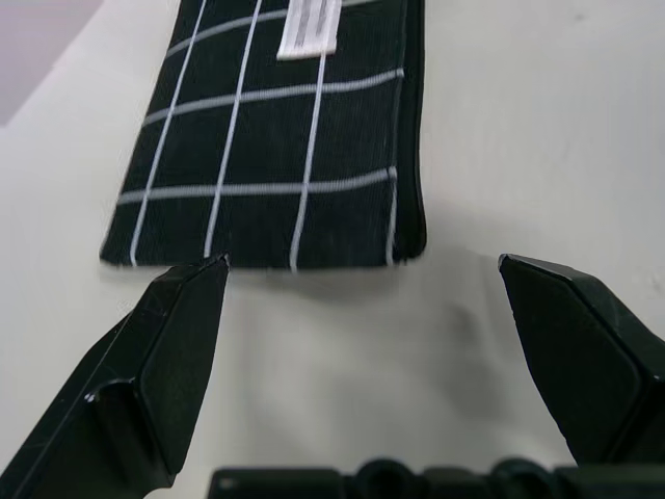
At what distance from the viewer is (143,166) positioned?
17.2cm

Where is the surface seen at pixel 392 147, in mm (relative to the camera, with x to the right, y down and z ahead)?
(19, -33, 130)

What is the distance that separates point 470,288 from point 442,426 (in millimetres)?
39

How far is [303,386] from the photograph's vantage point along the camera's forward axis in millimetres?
126

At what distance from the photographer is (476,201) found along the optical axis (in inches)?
5.10

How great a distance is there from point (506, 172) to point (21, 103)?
0.299 meters

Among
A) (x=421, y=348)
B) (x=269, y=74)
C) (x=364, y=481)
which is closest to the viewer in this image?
(x=364, y=481)

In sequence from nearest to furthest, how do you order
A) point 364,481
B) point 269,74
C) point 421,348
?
point 364,481 → point 421,348 → point 269,74

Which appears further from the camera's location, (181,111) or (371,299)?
(181,111)

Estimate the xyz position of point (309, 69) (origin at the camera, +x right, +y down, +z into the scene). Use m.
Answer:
(-0.009, -0.069, 0.154)

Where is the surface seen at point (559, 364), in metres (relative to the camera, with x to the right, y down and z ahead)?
(0.044, 0.022, 0.078)

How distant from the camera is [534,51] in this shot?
5.63 inches

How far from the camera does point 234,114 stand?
6.31 inches

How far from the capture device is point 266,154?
0.147 m

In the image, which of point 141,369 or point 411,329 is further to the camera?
point 411,329

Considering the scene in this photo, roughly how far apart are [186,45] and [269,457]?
18.0cm

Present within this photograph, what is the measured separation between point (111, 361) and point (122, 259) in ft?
0.376

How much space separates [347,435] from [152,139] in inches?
5.66

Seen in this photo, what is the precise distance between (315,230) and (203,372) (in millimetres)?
59

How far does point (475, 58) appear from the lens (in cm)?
14.9

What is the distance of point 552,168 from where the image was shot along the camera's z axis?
126 millimetres

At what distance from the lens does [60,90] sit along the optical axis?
0.825 feet
